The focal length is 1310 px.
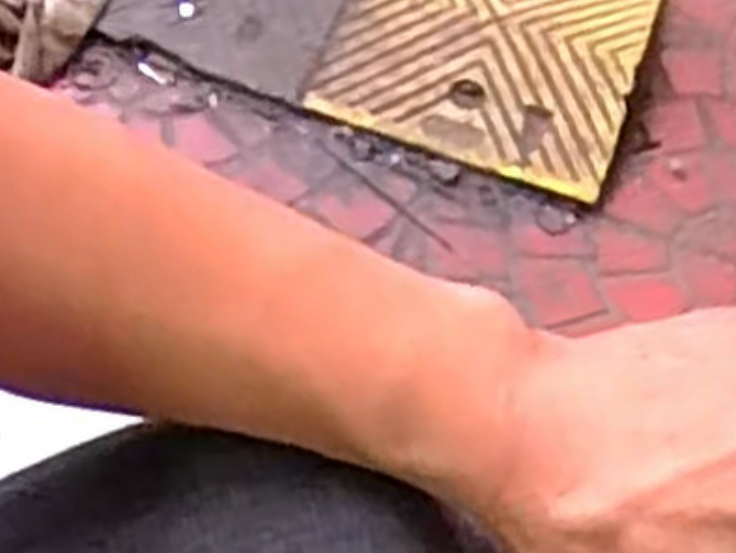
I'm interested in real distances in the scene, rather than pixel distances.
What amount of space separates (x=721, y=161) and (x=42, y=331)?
87.3cm

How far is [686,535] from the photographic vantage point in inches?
14.35

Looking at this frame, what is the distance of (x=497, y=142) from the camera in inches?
42.85

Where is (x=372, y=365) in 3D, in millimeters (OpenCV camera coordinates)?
(1, 24, 367)

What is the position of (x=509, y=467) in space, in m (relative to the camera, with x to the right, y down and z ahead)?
(0.038, 0.052, 0.376)

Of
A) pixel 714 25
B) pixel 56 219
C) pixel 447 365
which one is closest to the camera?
pixel 56 219

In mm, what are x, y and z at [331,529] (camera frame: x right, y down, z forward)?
(-11, 73, 387)

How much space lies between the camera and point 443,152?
107.8cm

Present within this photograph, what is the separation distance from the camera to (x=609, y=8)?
3.870ft

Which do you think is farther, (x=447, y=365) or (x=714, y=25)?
(x=714, y=25)

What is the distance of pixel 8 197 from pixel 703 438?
198mm

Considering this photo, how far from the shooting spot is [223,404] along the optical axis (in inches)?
14.76

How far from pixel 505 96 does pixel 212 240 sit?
784mm

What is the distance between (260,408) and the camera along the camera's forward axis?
37.5cm

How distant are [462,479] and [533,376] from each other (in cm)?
3.8

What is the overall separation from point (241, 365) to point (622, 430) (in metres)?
0.107

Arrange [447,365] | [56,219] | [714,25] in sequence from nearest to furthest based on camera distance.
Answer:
[56,219], [447,365], [714,25]

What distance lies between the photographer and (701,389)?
0.387 meters

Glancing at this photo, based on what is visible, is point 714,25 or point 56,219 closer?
point 56,219

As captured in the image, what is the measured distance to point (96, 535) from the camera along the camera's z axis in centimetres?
39.1

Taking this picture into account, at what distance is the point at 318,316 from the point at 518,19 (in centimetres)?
84.0

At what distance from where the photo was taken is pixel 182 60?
1.123m
